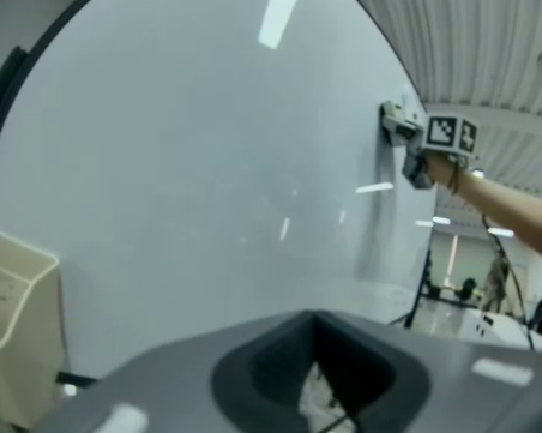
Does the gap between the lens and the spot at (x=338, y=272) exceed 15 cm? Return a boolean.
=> true
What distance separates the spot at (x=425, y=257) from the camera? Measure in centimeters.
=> I'd say 62.9 cm.
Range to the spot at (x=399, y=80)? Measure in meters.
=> The camera is 0.401 m from the spot at (x=399, y=80).
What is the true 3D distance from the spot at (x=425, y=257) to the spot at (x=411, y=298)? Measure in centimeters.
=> It's about 20.4 cm.
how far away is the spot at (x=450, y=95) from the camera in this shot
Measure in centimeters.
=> It's about 113.3 cm away.
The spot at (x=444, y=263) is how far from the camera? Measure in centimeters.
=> The spot at (x=444, y=263) sits about 341.0 cm away.
